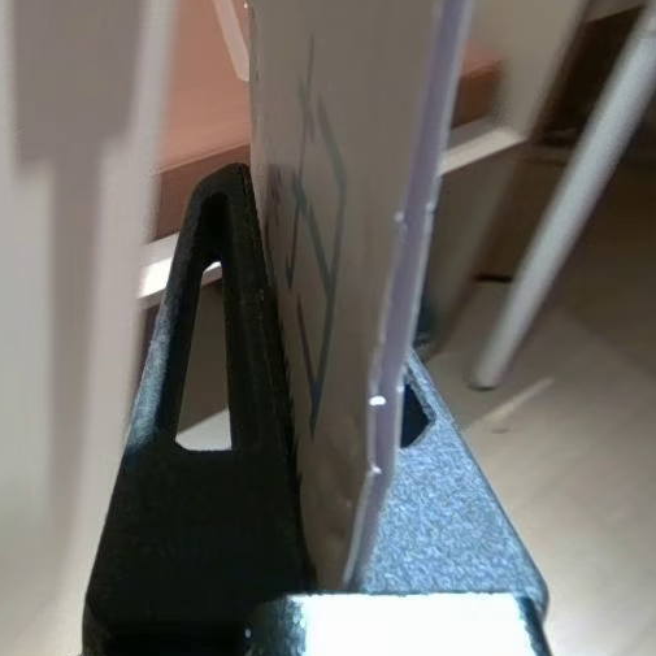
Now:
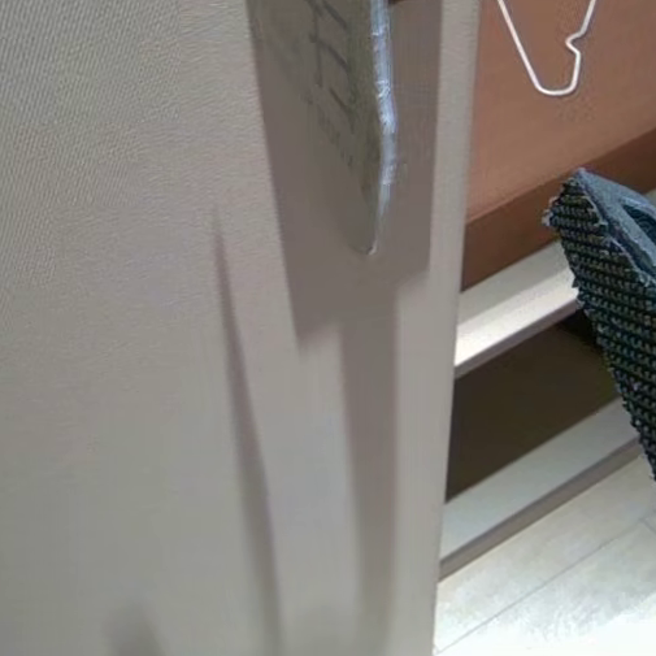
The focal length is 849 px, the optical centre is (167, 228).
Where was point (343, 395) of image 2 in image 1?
[49, 244]
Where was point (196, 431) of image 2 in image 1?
out of view
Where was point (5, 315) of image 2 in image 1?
out of view
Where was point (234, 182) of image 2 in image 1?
out of view
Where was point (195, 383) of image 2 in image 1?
out of view
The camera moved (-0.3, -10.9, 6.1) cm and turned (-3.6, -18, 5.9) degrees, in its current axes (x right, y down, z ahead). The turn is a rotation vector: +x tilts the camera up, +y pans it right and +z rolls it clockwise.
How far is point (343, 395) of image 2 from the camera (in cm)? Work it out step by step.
In image 1: (49, 244)
Lens distortion: small
Corrected for the turn = (49, 244) rotated by (3.6, 18, -5.9) degrees = (317, 188)
Parallax in y = 188 − 395 = -207 px
Pixels from centre = 188 − 228 = -40 px
Depth = (focal length × move down − pixels from centre × move ahead) / parallax = (849 × (-10.9) − (-40) × 6.1) / (-207) = (-9254.1 − (-244)) / (-207) = -9010.1 / (-207) = 43.5 cm
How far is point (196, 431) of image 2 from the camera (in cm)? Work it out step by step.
In image 1: out of view, so can't triangulate
Estimated depth ≈ 38.7 cm
